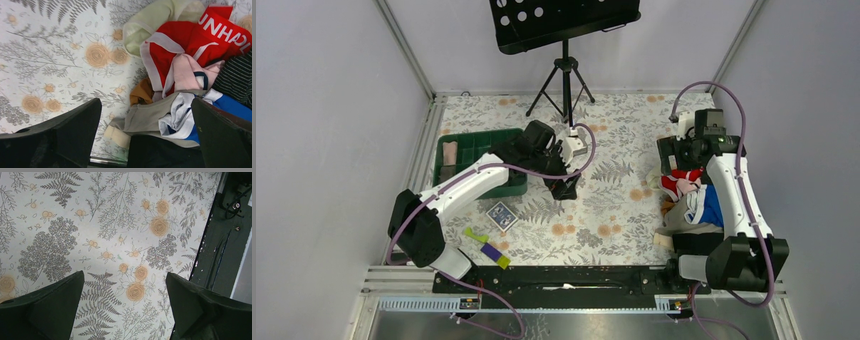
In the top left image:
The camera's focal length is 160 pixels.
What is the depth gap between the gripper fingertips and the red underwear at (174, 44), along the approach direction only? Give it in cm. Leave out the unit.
13.9

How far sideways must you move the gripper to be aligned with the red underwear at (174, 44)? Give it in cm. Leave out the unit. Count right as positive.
4.7

